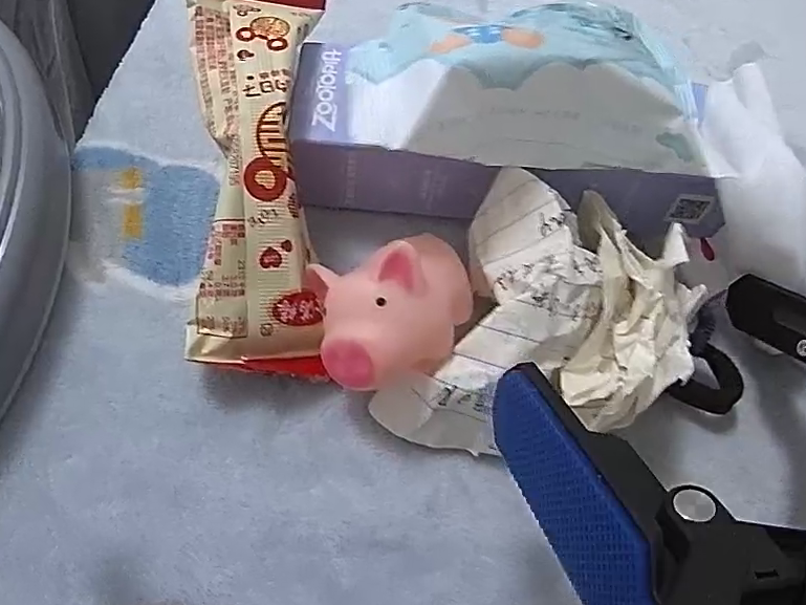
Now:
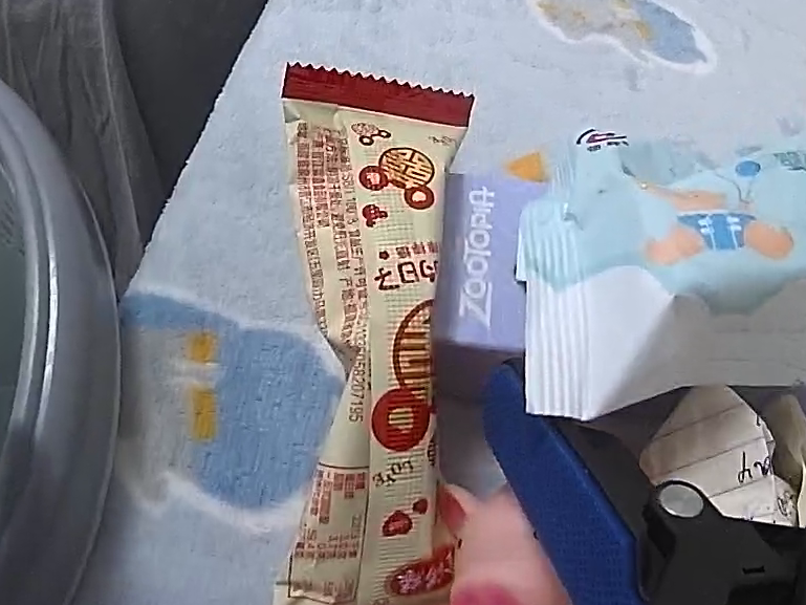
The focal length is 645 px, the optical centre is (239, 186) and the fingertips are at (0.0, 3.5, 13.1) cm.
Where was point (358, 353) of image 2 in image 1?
[234, 140]
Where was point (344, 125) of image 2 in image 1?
[228, 8]
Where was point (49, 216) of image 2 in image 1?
[24, 102]
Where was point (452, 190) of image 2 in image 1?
[309, 49]
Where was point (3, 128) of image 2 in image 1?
out of view
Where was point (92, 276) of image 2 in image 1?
[53, 142]
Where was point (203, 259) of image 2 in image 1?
[134, 123]
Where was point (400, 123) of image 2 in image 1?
[269, 5]
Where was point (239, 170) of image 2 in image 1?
[160, 66]
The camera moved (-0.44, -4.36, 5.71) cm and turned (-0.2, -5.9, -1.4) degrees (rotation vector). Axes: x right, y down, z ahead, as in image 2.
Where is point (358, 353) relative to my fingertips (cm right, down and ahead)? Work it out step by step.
Match in image 1: (234, 140)
Lens distortion: small
Without the rotation = (234, 140) rotated by (0.2, 5.9, 1.4) degrees = (302, 138)
Disparity in y = 138 − 353 = -215 px
Pixels from centre = 138 − 186 = -48 px
Depth = (focal length × move down − pixels from centre × move ahead) / disparity = (645 × (-4.36) − (-48) × 5.71) / (-215) = (-2812.2 − (-274.08)) / (-215) = -2538.12 / (-215) = 11.8 cm
Right of the camera ≈ 2.3 cm
Down from the camera ≈ 3.2 cm
From the fingertips = (right, down, depth) − fingertips = (2.3, 3.2, 11.8) − (0.0, 3.5, 13.1) = (2.3, -0.3, -1.3) cm
Is that point where the fingertips would close? maybe
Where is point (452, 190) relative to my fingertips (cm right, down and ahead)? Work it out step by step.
Match in image 1: (309, 49)
Lens distortion: small
Without the rotation = (309, 49) rotated by (0.2, 5.9, 1.4) degrees = (381, 47)
Disparity in y = 47 − 190 = -143 px
Pixels from centre = 47 − 186 = -139 px
Depth = (focal length × move down − pixels from centre × move ahead) / disparity = (645 × (-4.36) − (-139) × 5.71) / (-143) = (-2812.2 − (-793.69)) / (-143) = -2018.51 / (-143) = 14.1 cm
Right of the camera = (x − centre x) × depth / focal length = (452 − 239) × 14.1 / 645 = 4.7 cm
Down from the camera = (y − centre y) × depth / focal length = (190 − 186) × 14.1 / 645 = 0.1 cm
From the fingertips = (right, down, depth) − fingertips = (4.7, 0.1, 14.1) − (0.0, 3.5, 13.1) = (4.7, -3.4, 1.0) cm
Is that point where the fingertips would close? no
